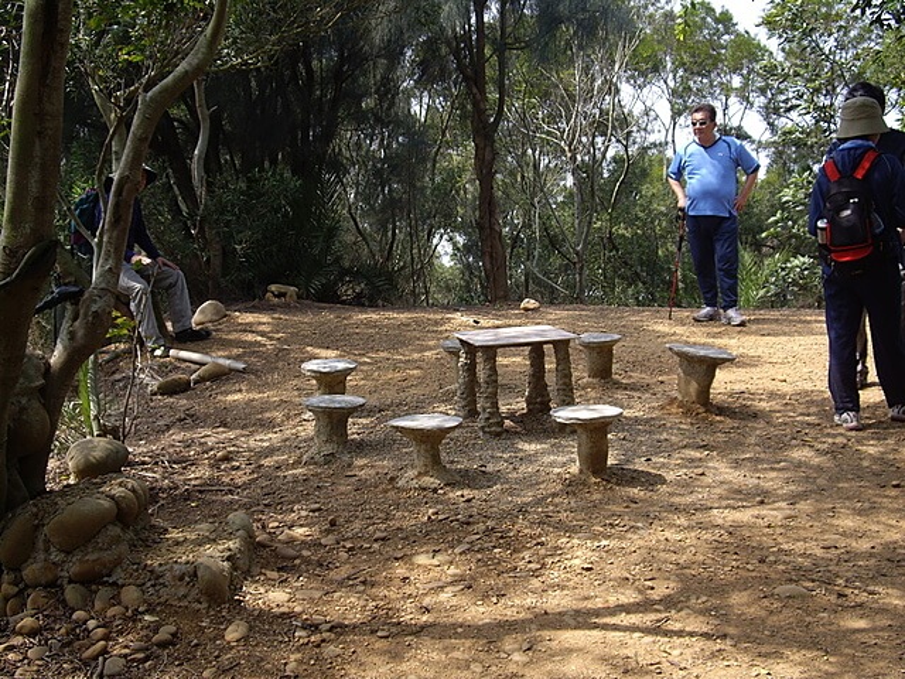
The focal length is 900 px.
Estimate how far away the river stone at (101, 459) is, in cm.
421.1
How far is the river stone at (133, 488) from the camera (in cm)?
365.6
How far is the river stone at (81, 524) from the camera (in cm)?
330.5
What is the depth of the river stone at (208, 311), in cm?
890.6
